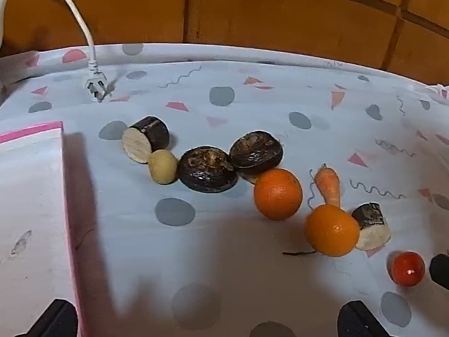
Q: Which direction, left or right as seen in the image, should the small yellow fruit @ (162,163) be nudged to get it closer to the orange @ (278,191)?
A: right
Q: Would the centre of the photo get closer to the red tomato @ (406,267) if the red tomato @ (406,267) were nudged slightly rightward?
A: no
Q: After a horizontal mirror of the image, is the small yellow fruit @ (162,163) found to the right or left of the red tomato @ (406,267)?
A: right
